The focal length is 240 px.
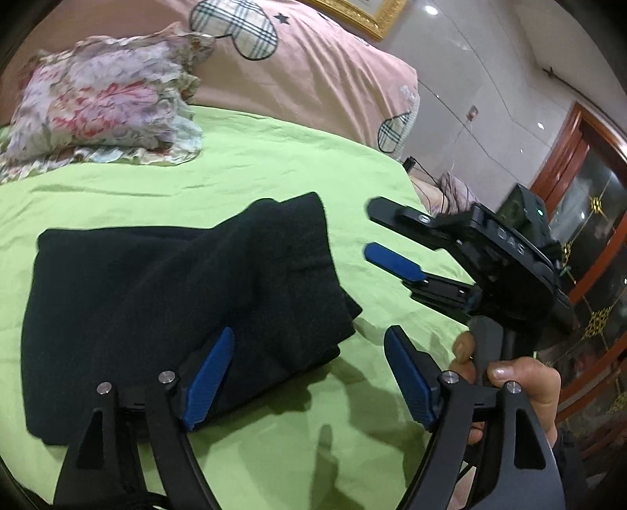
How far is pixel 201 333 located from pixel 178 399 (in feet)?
0.158

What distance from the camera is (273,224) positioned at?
138mm

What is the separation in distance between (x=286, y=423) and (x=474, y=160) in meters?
1.738

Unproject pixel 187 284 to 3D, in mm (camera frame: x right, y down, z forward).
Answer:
(-64, 11, 117)

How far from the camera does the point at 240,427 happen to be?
5.39 inches

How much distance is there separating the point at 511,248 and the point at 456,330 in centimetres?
24.0

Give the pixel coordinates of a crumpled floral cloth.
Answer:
[98,106]

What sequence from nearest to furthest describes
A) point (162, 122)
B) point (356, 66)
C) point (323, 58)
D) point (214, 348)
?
point (214, 348)
point (162, 122)
point (323, 58)
point (356, 66)

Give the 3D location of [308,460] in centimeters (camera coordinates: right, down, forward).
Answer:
(0.0, 14.0, 13.1)

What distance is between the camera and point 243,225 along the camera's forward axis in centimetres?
13.5

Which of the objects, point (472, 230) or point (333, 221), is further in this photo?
point (333, 221)

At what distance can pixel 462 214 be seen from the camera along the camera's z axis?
0.111 meters

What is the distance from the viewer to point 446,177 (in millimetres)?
1236

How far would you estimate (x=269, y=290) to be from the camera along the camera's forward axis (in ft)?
0.441

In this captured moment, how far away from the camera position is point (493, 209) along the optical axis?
1.278 meters

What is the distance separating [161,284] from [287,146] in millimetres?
441

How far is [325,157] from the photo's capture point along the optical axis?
1.659ft

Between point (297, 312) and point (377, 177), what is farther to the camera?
point (377, 177)

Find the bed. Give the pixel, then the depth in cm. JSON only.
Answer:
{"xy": [274, 164], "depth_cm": 40.9}

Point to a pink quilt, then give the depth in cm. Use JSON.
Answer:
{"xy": [298, 79], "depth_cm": 44.0}

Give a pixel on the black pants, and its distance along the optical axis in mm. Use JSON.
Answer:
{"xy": [172, 297], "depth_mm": 113}
